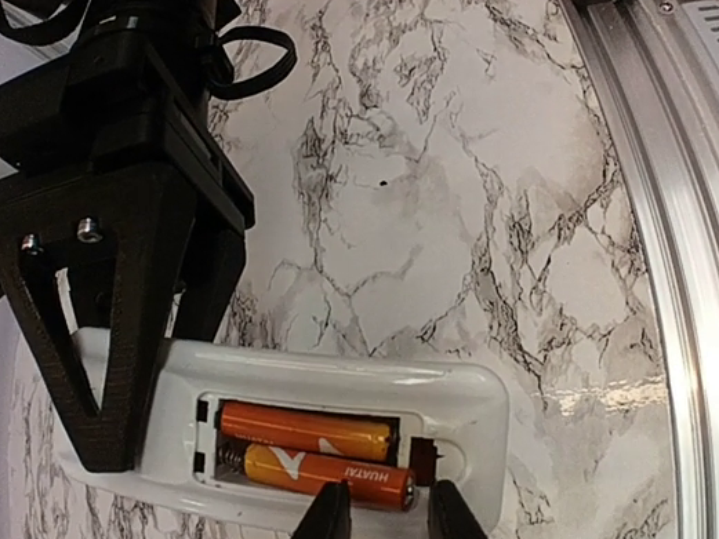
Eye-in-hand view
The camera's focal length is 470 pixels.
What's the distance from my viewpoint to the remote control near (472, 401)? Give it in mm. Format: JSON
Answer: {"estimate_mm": 105}
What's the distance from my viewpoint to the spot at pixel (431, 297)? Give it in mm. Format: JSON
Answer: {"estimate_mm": 270}
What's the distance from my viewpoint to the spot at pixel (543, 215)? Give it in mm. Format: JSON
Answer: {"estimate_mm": 252}
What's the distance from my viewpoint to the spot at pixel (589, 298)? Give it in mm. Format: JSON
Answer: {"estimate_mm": 226}
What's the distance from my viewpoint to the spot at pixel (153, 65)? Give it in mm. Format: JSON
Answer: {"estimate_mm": 102}
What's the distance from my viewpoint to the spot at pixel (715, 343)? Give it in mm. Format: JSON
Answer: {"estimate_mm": 187}
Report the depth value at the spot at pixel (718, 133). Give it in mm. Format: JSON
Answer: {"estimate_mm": 211}
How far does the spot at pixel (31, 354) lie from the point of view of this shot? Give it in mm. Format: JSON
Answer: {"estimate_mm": 488}
